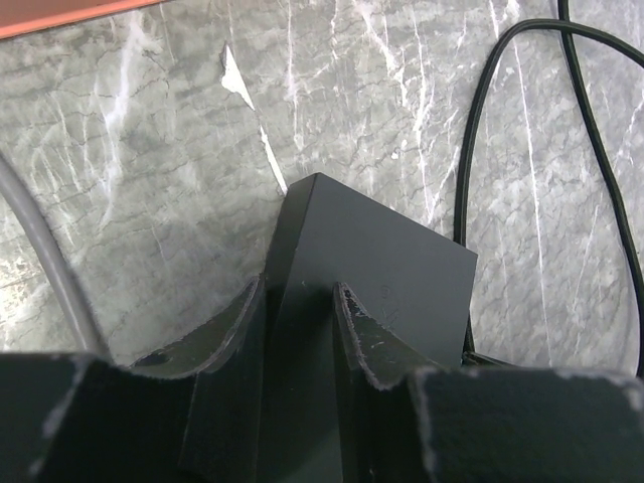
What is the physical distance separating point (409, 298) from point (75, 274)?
0.129 m

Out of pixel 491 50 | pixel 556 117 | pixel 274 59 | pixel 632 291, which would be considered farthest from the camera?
pixel 632 291

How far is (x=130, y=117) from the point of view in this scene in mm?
147

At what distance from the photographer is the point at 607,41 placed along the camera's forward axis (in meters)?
0.337

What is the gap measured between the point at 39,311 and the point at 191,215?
60mm

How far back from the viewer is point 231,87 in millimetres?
169

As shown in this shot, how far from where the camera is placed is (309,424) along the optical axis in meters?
0.145

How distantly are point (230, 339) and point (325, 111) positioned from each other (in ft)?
0.445

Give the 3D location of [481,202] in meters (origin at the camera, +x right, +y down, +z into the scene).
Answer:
(0.099, -0.026, 0.243)

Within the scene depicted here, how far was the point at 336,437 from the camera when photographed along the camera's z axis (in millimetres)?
150

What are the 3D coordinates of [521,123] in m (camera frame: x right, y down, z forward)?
(0.140, -0.084, 0.272)

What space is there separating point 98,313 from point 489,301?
20.7 cm

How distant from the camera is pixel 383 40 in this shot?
0.707 ft

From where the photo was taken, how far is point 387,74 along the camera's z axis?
0.703 feet

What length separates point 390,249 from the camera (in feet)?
0.555

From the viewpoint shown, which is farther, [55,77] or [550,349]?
[550,349]

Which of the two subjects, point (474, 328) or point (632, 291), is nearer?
point (474, 328)

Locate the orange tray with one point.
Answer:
[40,11]
